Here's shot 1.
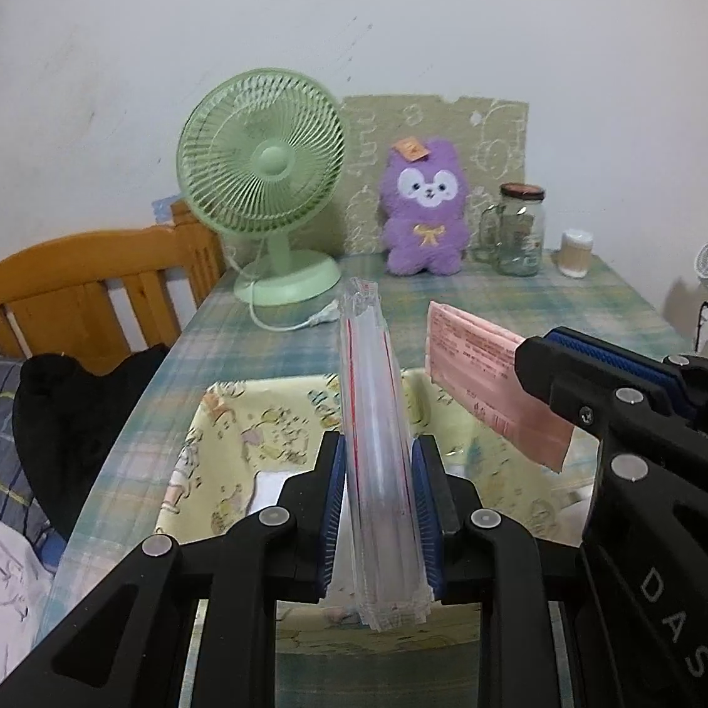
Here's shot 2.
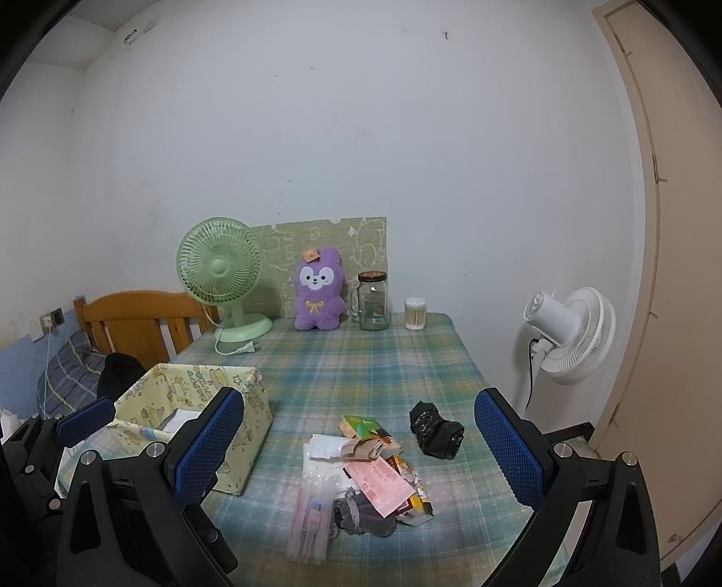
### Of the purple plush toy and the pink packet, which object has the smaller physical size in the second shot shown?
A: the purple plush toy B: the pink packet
B: the pink packet

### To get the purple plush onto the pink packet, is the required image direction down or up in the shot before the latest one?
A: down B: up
A: down

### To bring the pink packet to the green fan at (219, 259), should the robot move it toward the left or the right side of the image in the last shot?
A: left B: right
A: left

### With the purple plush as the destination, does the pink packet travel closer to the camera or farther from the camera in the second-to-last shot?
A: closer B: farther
B: farther

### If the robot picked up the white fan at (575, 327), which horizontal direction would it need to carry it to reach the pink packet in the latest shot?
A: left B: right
A: left

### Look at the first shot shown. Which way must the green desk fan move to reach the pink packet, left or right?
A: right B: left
A: right

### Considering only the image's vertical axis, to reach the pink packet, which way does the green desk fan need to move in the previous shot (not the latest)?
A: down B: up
A: down

